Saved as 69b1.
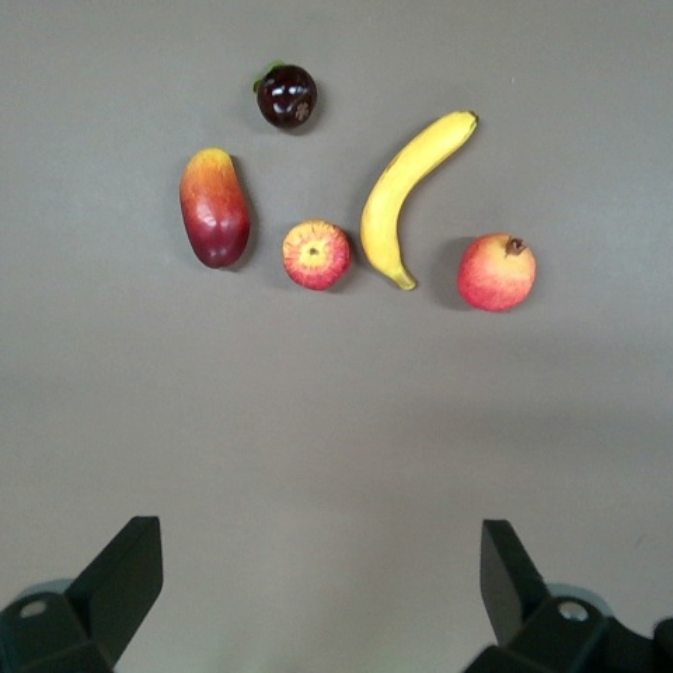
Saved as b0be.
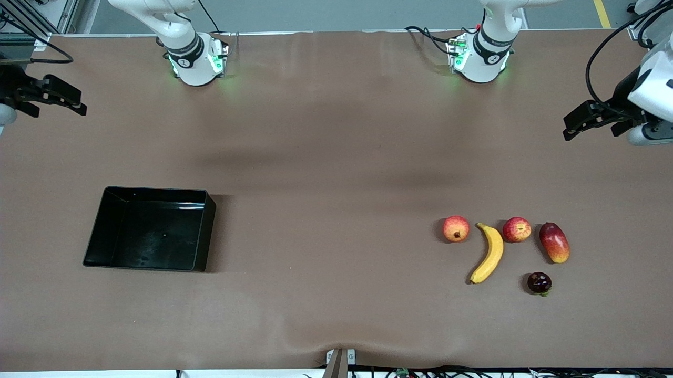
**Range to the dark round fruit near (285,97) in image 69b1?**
21 in

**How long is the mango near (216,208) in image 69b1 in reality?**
5 in

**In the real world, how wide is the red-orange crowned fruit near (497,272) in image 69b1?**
3 in

